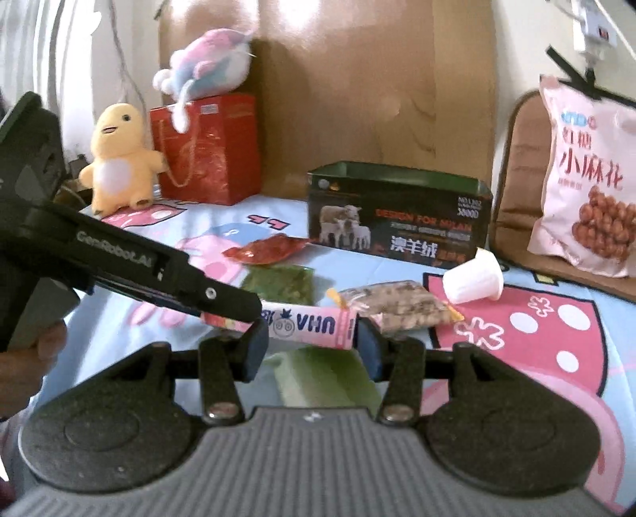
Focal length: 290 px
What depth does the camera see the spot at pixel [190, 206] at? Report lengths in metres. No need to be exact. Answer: 0.50 m
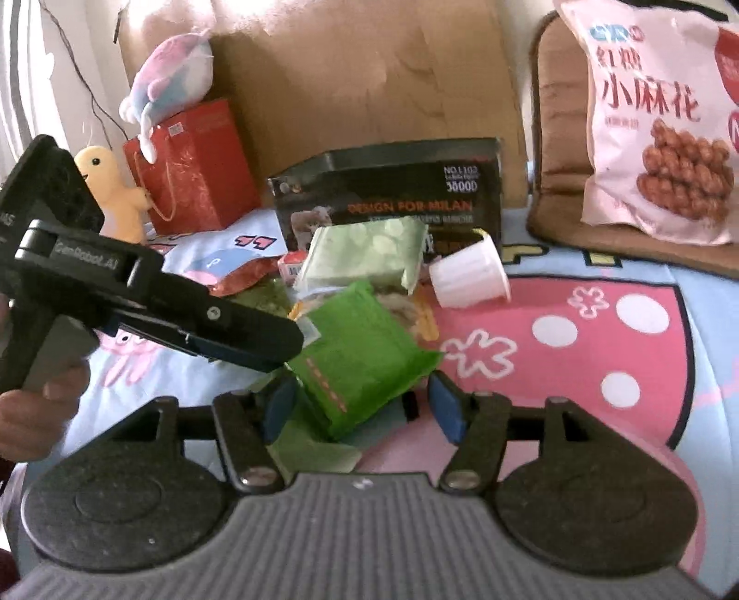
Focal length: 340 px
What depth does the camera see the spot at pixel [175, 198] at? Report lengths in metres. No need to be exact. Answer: 0.48 m
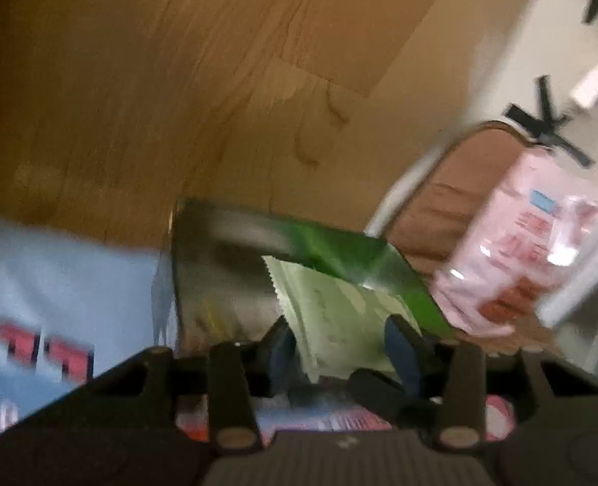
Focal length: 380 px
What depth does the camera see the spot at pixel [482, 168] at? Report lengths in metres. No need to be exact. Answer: 0.37 m
